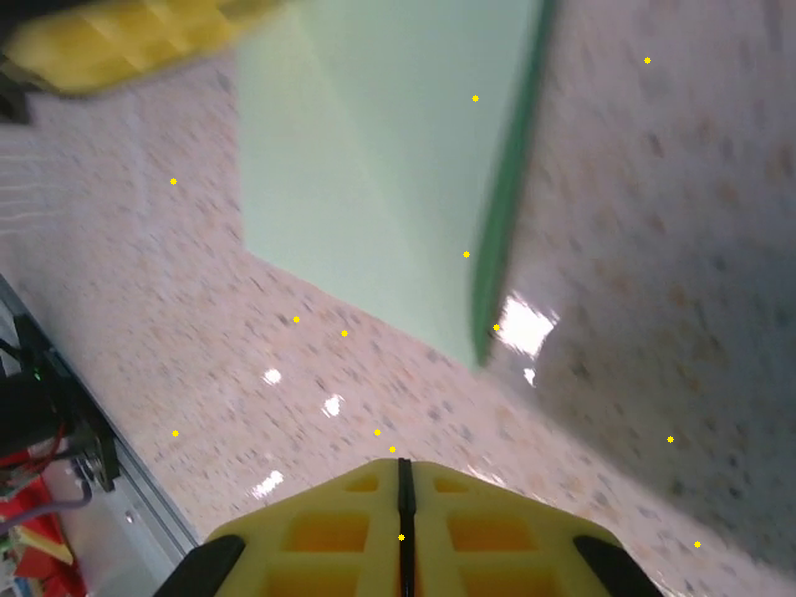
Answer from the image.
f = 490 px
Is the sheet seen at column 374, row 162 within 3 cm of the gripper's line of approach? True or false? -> false
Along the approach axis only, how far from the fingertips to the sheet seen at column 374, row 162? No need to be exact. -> 5 cm
